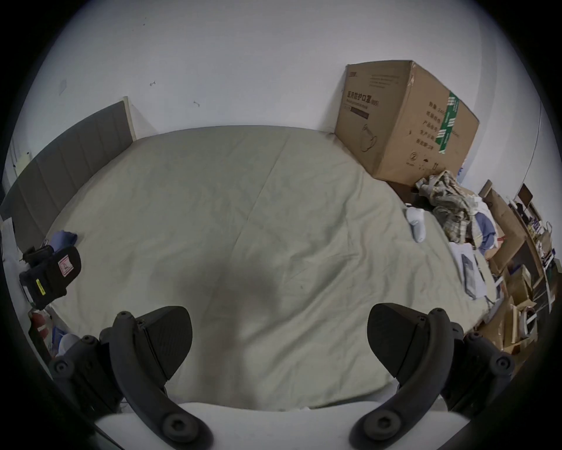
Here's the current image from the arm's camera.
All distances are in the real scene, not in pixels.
**Judging from the image, how far is the spot at pixel [246, 153] from the spot at pixel [252, 367]?**
About 646 millimeters.

**If I'm looking through this camera, how far away is the spot at pixel [164, 185]?**
About 427 millimeters.

**What is the distance between the camera and the spot at pixel [160, 158]?**
About 559 millimeters.

